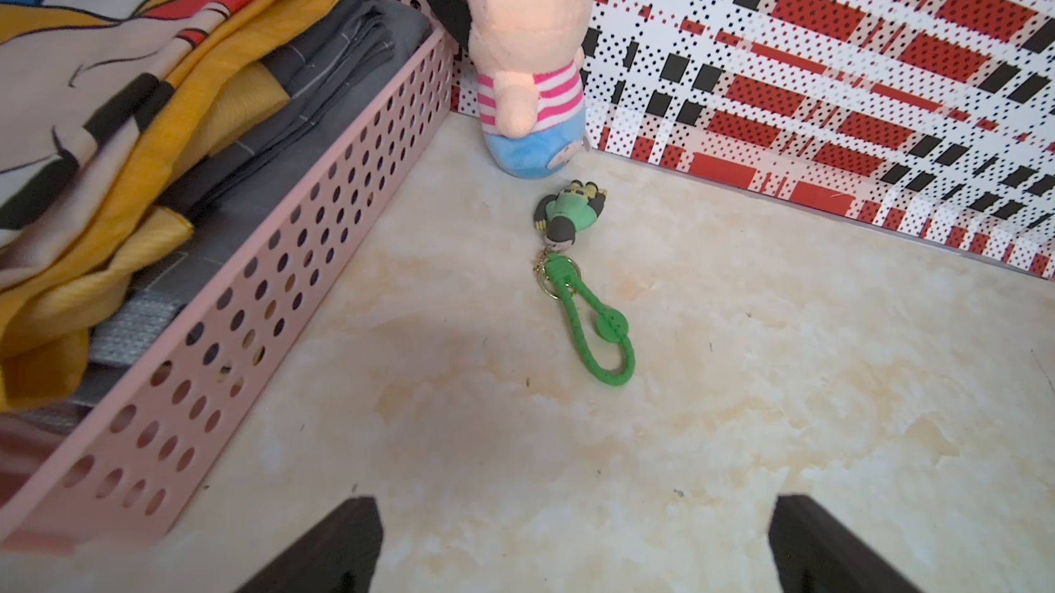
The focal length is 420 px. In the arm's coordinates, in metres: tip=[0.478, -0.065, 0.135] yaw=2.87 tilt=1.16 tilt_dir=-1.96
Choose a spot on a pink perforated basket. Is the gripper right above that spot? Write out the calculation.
Pink perforated basket: at (106, 493)
Spot straight below the gripper: (505, 580)
Error right in the image ≈ -0.134 m
Error up in the image ≈ 0.014 m
Image right, in the arm's axes = (cos(yaw), sin(yaw)) = (cos(2.87), sin(2.87)) = (-0.963, 0.268)
Image up, in the arm's axes = (-sin(yaw), cos(yaw)) = (-0.268, -0.963)
Move = error right * image right + error up * image up = -0.134 * (-0.963, 0.268) + 0.014 * (-0.268, -0.963) = (0.125, -0.049) m
Target = tip + move = (0.478, -0.065) + (0.125, -0.049) = (0.603, -0.114) m
Distance to move = sqrt(0.125^2 + (-0.049)^2) = 0.134 m
Lined up (within 0.02 m)? 0.134 >= 0.02, so no
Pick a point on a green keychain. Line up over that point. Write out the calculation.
Green keychain: at (565, 214)
Spot straight below the gripper: (505, 580)
Error right in the image ≈ 0.019 m
Error up in the image ≈ 0.199 m
Image right, in the arm's axes = (cos(yaw), sin(yaw)) = (cos(2.87), sin(2.87)) = (-0.963, 0.268)
Image up, in the arm's axes = (-sin(yaw), cos(yaw)) = (-0.268, -0.963)
Move = error right * image right + error up * image up = 0.019 * (-0.963, 0.268) + 0.199 * (-0.268, -0.963) = (-0.072, -0.187) m
Target = tip + move = (0.478, -0.065) + (-0.072, -0.187) = (0.406, -0.252) m
Distance to move = sqrt((-0.072)^2 + (-0.187)^2) = 0.200 m
Lined up to begin with (within 0.02 m)? 0.200 >= 0.02, so no
